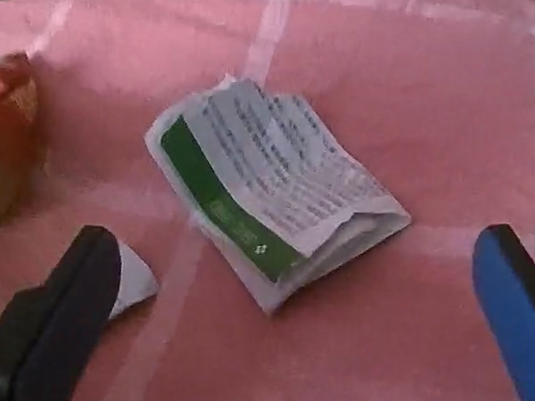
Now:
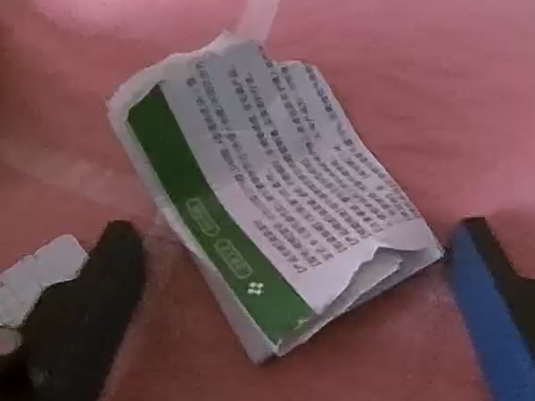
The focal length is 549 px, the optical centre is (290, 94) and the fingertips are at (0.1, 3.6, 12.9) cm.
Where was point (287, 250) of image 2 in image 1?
[284, 223]
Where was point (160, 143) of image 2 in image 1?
[186, 162]
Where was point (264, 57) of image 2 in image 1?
[259, 91]
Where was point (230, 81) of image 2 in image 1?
[235, 110]
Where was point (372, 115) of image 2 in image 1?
[350, 127]
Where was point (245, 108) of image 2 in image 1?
[249, 130]
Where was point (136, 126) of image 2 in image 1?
[168, 150]
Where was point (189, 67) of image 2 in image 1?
[203, 101]
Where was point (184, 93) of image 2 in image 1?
[200, 121]
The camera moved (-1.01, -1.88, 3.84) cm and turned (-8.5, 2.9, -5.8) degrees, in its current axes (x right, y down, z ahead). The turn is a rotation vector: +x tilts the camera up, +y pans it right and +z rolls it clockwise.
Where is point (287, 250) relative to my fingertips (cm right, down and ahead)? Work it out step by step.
Match in image 1: (284, 223)
Lens distortion: small
With the camera's turn undone = (284, 223) rotated by (8.5, -2.9, 5.8) degrees = (248, 137)
Shift in y = 137 − 250 = -113 px
Pixels from centre = 137 − 94 = 43 px
Depth = (focal length × move down − pixels from centre × move ahead) / shift = (549 × (-1.88) − 43 × 3.84) / (-113) = (-1032.12 − 165.12) / (-113) = -1197.24 / (-113) = 10.6 cm
Right of the camera = (x − centre x) × depth / focal length = (287 − 290) × 10.6 / 549 = -0.1 cm
Down from the camera = (y − centre y) × depth / focal length = (250 − 94) × 10.6 / 549 = 3.0 cm
From the fingertips = (right, down, depth) − fingertips = (-0.1, 3.0, 10.6) − (0.1, 3.6, 12.9) = (-0.2, -0.6, -2.3) cm
If I closed now, would that point be between the fingertips? maybe
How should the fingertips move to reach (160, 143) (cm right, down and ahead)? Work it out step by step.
Match in image 1: (186, 162)
Lens distortion: small
With the camera's turn undone = (186, 162) rotated by (8.5, -2.9, 5.8) degrees = (155, 68)
Shift in y = 68 − 143 = -75 px
Pixels from centre = 68 − 94 = -26 px
Depth = (focal length × move down − pixels from centre × move ahead) / shift = (549 × (-1.88) − (-26) × 3.84) / (-75) = (-1032.12 − (-99.84)) / (-75) = -932.28 / (-75) = 12.4 cm
Right of the camera = (x − centre x) × depth / focal length = (160 − 290) × 12.4 / 549 = -2.9 cm
Down from the camera = (y − centre y) × depth / focal length = (143 − 94) × 12.4 / 549 = 1.1 cm
From the fingertips = (right, down, depth) − fingertips = (-2.9, 1.1, 12.4) − (0.1, 3.6, 12.9) = (-3.0, -2.5, -0.5) cm
If I closed now, would that point be between the fingertips? no
